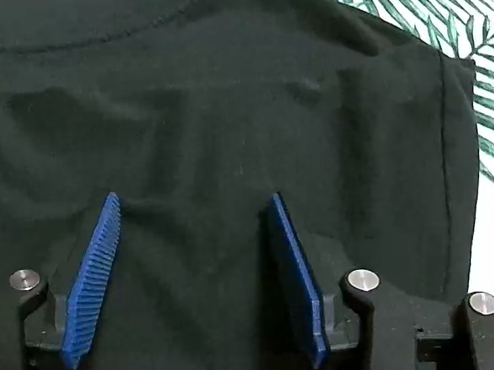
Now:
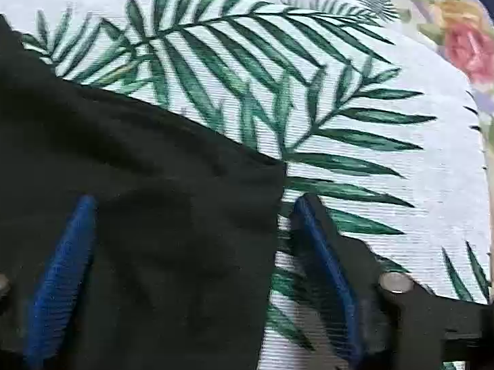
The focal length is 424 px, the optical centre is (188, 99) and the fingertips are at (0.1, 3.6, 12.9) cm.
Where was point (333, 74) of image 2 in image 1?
[479, 21]
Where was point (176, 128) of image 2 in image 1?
[397, 39]
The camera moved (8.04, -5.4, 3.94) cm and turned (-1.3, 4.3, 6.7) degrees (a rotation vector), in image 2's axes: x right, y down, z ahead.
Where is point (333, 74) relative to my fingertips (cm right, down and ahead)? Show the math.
Match in image 1: (479, 21)
Lens distortion: too large to triangulate
Depth ≈ 15.9 cm
Right of the camera ≈ 5.7 cm
Down from the camera ≈ -1.0 cm
From the fingertips = (right, down, depth) − fingertips = (5.7, -1.0, 15.9) − (0.1, 3.6, 12.9) = (5.6, -4.6, 3.0) cm
Between the fingers? no
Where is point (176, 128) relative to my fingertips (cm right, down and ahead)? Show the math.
Match in image 1: (397, 39)
Lens distortion: too large to triangulate
Depth ≈ 14.0 cm
Right of the camera = (x − centre x) × depth / focal length = (176 − 188) × 14.0 / 424 = -0.4 cm
Down from the camera = (y − centre y) × depth / focal length = (128 − 99) × 14.0 / 424 = 1.0 cm
From the fingertips = (right, down, depth) − fingertips = (-0.4, 1.0, 14.0) − (0.1, 3.6, 12.9) = (-0.5, -2.6, 1.1) cm
Between the fingers? no
